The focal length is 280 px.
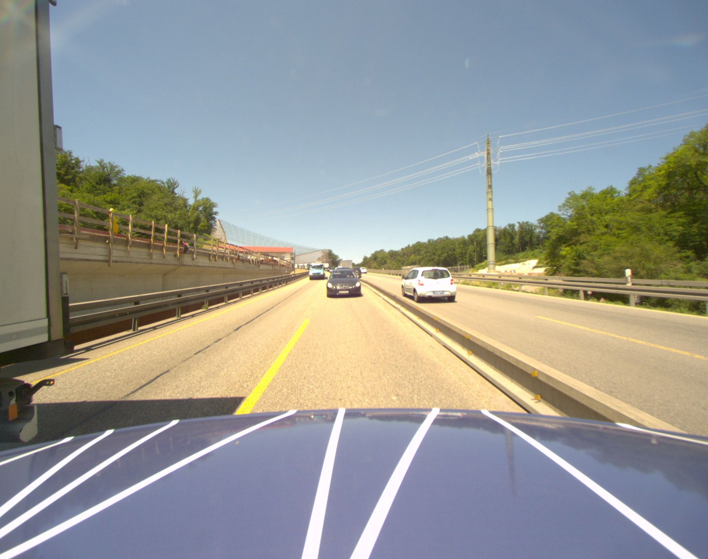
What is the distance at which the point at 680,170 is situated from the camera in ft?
169

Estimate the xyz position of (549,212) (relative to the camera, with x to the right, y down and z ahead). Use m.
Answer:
(48.74, -16.87, 71.92)

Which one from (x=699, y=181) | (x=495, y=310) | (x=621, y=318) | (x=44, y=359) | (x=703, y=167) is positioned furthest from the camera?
(x=703, y=167)

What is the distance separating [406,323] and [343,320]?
201 centimetres

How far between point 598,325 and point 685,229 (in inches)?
2387

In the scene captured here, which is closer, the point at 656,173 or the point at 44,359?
the point at 44,359

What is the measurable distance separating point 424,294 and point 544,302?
17.7 ft

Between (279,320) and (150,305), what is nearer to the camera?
(279,320)

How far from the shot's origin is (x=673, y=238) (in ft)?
159

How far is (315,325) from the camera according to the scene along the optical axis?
26.7ft

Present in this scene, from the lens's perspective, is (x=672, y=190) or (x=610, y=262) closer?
(x=610, y=262)

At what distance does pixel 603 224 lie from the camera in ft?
196

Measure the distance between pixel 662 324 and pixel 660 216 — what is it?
63.6 metres

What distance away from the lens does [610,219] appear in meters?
53.0

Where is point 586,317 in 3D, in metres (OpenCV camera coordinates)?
(6.74, 1.11, 8.53)

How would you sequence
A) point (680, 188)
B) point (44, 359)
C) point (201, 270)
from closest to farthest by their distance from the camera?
point (44, 359) → point (201, 270) → point (680, 188)

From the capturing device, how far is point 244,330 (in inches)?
302

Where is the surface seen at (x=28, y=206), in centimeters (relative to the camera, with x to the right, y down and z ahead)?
(-214, -47, 170)

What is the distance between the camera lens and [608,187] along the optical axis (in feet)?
202

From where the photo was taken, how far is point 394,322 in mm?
8417

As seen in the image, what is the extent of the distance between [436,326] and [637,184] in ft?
262

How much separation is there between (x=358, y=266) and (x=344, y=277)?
35.3m

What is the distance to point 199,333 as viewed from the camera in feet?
24.4
